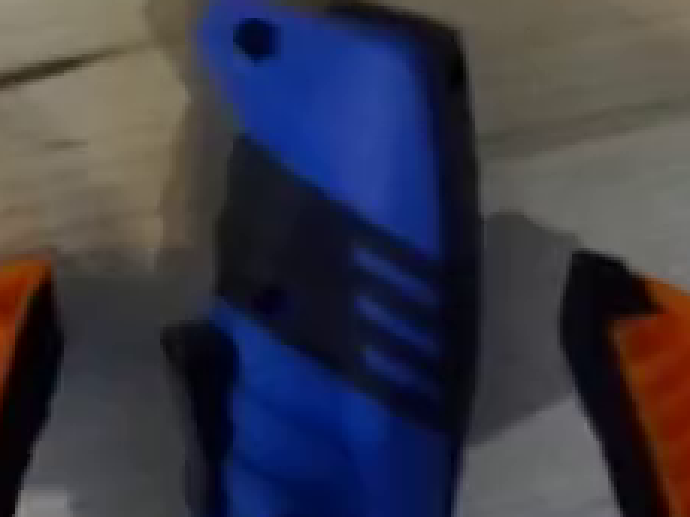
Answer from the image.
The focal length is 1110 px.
the screwdriver located at (322, 370) → point (422, 436) length	0.02 m
camera-to-screwdriver located at (322, 370) distance	0.18 m
more remote of point (422, 436) and point (627, 74)	point (627, 74)
point (210, 373) depth from viewpoint	0.18 m
lens-to-point (485, 355) distance	0.22 m
lens-to-point (89, 71) distance	0.19 m
viewer distance to point (240, 77)	0.17 m
